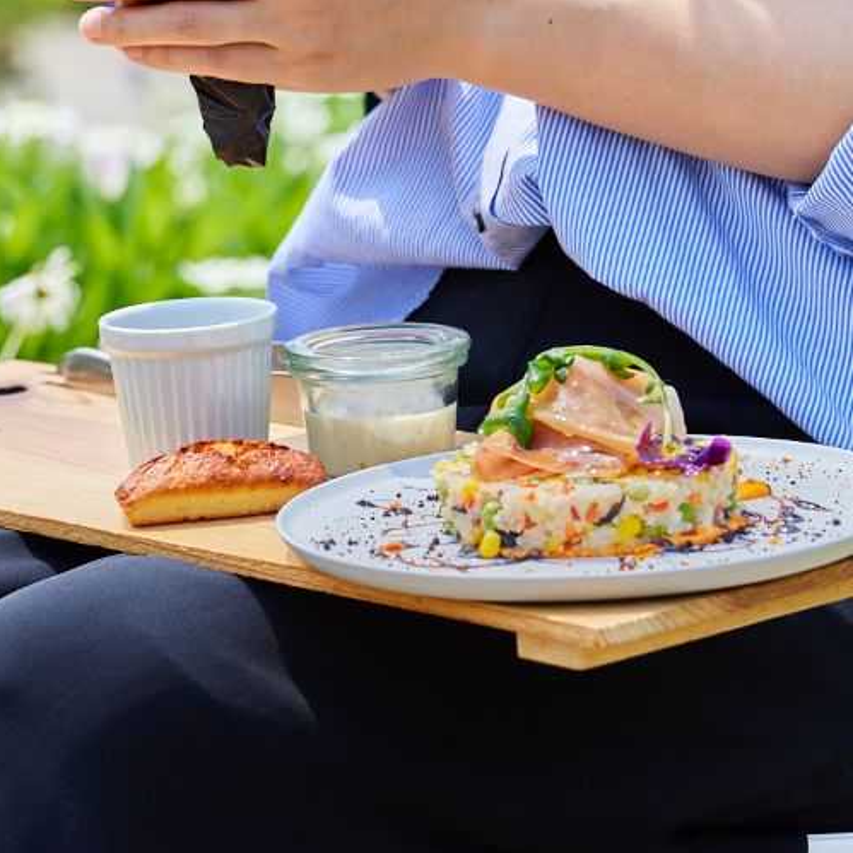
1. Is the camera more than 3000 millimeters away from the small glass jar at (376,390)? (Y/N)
N
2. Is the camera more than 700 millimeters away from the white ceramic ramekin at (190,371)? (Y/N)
Y
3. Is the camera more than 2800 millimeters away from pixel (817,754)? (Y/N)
N
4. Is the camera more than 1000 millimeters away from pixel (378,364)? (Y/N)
Y
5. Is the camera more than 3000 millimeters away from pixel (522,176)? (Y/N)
N
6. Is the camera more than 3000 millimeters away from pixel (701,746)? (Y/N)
N
